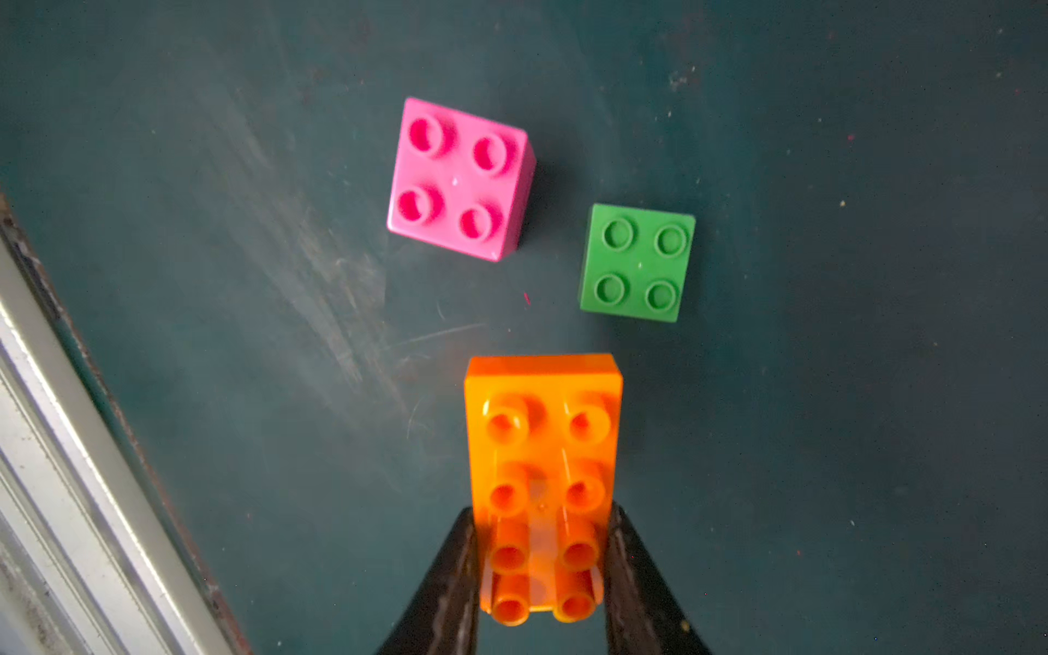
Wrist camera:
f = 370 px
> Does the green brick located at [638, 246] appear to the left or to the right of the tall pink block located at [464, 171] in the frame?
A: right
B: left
A
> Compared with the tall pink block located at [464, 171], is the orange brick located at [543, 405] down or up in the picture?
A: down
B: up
A
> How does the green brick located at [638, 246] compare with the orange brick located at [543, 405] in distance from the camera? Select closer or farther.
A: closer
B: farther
B
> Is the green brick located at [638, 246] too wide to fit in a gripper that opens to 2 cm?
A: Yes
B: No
A
